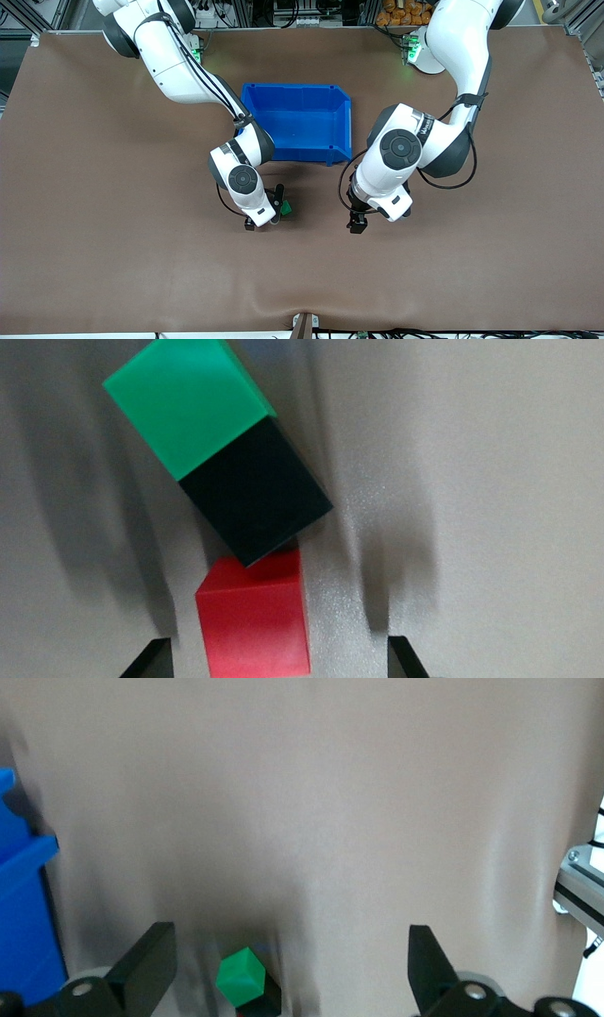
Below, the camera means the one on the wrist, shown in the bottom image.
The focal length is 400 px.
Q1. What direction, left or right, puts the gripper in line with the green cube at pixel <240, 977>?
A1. Left.

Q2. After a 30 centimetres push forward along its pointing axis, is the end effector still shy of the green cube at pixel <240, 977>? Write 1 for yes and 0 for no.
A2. 0

